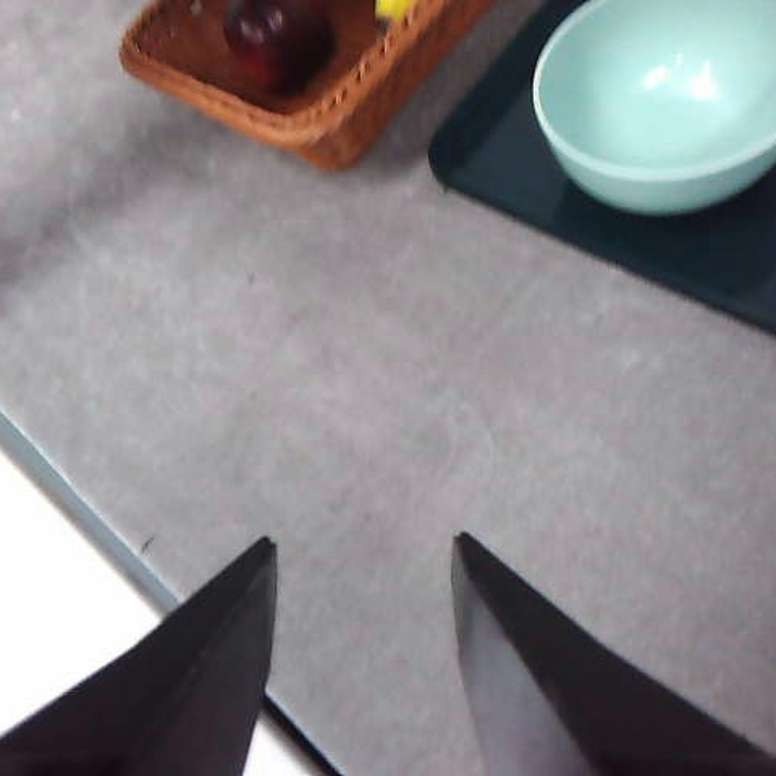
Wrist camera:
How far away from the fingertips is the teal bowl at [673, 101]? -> 344 millimetres
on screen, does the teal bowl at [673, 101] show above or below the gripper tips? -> above
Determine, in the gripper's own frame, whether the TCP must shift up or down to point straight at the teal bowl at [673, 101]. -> up
